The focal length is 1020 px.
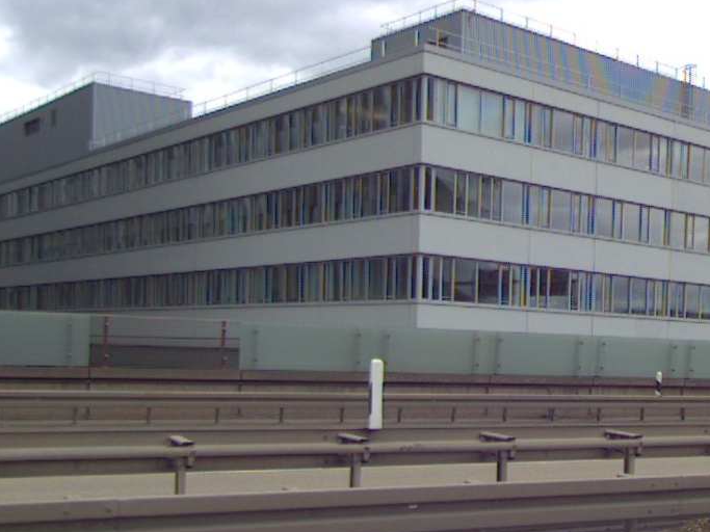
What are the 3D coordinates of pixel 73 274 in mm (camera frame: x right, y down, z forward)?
(-19389, 767, 76434)

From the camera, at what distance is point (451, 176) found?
1787 inches

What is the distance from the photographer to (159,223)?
6486 cm

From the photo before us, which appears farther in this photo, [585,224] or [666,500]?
[585,224]

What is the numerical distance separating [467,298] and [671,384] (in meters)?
19.2

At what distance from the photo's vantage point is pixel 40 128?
8474 centimetres

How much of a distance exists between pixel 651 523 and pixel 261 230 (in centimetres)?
4677

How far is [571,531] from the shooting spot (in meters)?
8.04

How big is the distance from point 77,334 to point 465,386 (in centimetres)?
821

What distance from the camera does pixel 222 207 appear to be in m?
60.0

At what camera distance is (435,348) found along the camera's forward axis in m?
24.1

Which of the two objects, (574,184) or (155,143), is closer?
(574,184)

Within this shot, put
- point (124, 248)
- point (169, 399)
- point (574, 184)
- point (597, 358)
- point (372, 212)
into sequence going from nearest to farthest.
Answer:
point (169, 399) < point (597, 358) < point (372, 212) < point (574, 184) < point (124, 248)

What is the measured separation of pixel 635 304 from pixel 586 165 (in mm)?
7613

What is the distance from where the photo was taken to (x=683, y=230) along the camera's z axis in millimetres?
54717

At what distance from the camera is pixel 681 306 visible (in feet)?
178

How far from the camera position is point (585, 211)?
1976 inches

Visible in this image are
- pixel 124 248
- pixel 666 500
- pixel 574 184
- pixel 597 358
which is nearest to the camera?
pixel 666 500

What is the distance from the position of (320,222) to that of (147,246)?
63.6 feet

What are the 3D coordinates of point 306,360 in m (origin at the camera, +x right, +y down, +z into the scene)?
(-1.03, 2.01, 22.95)

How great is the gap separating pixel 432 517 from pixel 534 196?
42.6m

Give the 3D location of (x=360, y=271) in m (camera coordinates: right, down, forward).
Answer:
(0.36, 0.29, 49.64)

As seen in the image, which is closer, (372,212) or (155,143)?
(372,212)
